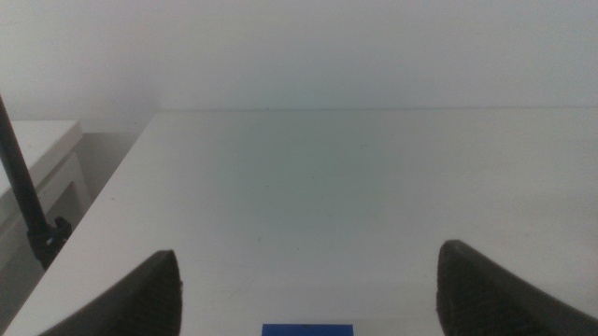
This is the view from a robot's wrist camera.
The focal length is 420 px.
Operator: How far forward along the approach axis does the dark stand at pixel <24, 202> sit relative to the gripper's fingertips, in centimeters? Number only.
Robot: 31
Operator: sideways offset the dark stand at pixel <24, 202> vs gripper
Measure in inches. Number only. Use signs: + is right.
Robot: -12
